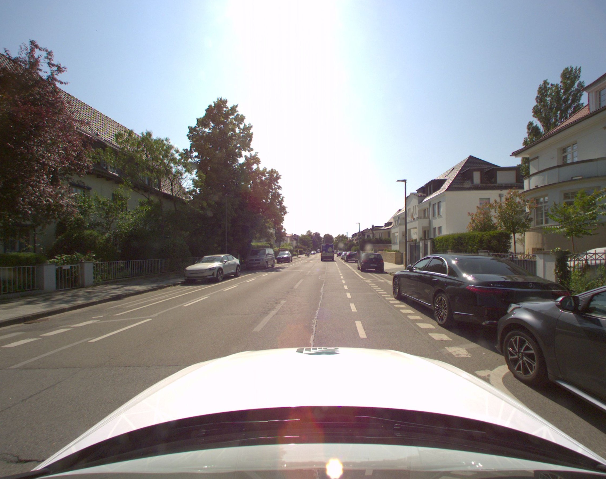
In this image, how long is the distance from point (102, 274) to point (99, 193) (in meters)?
5.94

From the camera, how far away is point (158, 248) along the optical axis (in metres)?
17.2

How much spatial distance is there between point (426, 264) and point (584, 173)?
13805mm

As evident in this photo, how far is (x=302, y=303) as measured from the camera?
742 cm

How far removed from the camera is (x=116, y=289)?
11022 mm

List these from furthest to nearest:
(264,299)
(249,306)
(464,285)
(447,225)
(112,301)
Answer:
1. (447,225)
2. (112,301)
3. (264,299)
4. (249,306)
5. (464,285)

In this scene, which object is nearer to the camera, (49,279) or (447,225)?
(49,279)

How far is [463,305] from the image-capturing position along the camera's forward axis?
175 inches

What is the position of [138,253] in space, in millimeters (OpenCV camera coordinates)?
(-9789, 867, 15881)

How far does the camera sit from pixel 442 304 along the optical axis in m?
5.09

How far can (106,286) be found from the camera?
11.6m

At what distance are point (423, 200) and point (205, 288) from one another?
34153mm

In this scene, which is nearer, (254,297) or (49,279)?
(254,297)

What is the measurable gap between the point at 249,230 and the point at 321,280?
643 inches

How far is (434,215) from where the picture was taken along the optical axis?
32175 mm

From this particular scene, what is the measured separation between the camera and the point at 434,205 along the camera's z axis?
32.2 metres

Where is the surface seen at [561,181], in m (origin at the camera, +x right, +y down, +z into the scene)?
(14.08, -3.12, 13.60)

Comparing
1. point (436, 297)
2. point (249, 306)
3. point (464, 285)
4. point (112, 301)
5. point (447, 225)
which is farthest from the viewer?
point (447, 225)

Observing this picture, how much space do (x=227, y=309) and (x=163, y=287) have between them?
23.4ft

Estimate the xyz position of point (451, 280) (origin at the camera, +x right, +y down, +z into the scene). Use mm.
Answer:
(2931, 800, 4952)

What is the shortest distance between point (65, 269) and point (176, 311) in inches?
376

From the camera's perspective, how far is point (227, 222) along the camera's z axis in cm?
2539

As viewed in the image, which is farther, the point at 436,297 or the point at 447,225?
the point at 447,225
